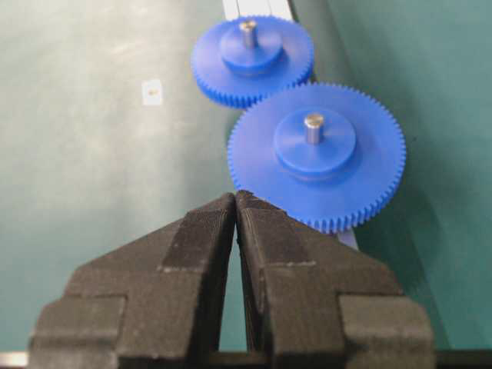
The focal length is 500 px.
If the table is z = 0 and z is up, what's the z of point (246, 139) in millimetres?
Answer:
Approximately 52 mm
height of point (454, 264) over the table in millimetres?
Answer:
Approximately 0 mm
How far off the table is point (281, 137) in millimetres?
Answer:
Approximately 60 mm
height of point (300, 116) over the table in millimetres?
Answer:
Approximately 61 mm
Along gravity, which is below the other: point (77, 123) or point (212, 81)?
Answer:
Point (77, 123)
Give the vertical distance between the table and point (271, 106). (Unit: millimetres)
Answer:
Approximately 53 mm
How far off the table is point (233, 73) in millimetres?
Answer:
Approximately 53 mm
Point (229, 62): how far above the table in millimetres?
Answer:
Approximately 64 mm
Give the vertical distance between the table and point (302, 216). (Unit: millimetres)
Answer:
Approximately 49 mm
